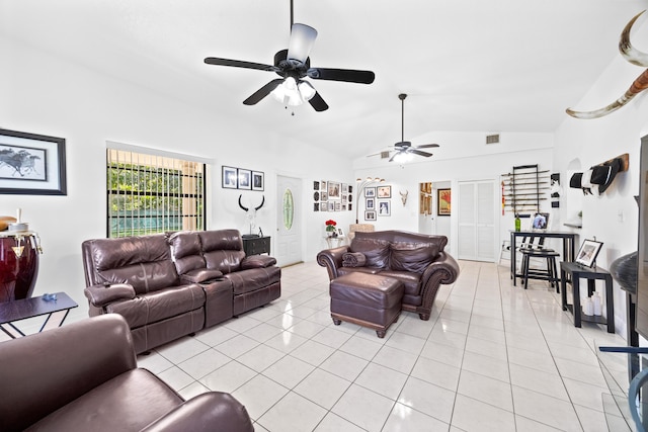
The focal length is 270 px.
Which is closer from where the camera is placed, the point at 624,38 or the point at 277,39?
the point at 624,38

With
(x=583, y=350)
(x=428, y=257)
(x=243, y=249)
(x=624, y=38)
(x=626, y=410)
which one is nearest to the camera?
(x=626, y=410)

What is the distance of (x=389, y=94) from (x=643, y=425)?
427 centimetres

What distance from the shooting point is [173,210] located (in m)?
4.05

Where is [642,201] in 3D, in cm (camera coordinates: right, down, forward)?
(177, -8, 148)

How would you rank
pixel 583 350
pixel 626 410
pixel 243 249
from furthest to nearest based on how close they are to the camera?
1. pixel 243 249
2. pixel 583 350
3. pixel 626 410

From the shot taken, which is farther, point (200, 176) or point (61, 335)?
point (200, 176)

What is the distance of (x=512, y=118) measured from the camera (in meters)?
4.92

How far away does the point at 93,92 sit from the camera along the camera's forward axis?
309 cm

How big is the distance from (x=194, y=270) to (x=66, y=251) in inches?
53.2

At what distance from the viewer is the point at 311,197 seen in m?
6.54

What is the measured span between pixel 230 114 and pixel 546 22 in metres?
4.16

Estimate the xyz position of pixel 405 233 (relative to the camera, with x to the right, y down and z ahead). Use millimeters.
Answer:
(1226, 259, 4008)

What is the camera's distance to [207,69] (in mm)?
3201

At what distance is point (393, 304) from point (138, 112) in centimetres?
393

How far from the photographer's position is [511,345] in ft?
8.27

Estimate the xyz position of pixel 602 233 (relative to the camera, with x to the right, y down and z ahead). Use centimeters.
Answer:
(320, 20, 306)

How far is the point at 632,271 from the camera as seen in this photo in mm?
1791

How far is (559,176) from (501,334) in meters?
3.93

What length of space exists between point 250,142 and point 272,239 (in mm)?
1941

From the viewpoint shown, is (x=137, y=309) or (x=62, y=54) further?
(x=62, y=54)

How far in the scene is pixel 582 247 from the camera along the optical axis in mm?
3203

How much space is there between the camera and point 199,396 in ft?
2.84
